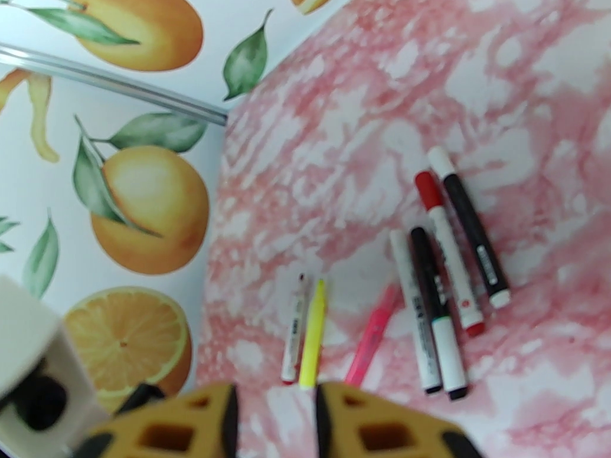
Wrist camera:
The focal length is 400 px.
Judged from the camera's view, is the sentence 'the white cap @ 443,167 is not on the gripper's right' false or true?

false

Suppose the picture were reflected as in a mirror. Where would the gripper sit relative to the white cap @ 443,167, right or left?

right

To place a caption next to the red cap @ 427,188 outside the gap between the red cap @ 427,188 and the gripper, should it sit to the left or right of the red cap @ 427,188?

right

